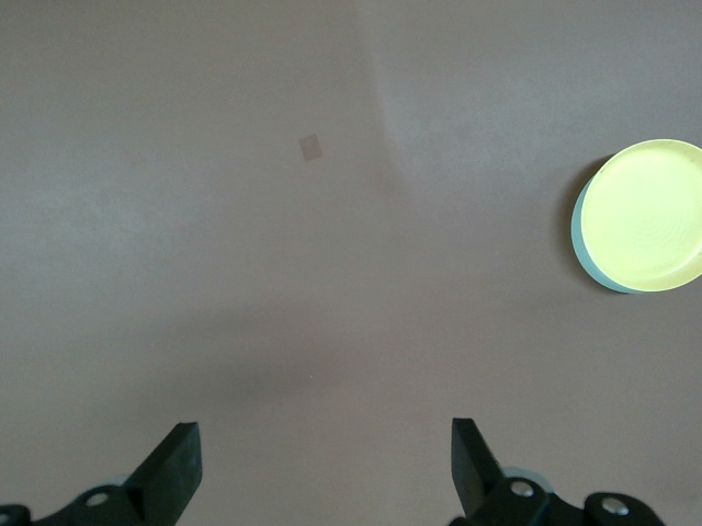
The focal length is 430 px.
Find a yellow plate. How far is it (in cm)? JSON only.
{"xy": [644, 214], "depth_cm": 54.3}
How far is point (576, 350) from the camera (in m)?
0.572
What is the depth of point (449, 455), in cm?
59.2
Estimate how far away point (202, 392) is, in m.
0.588
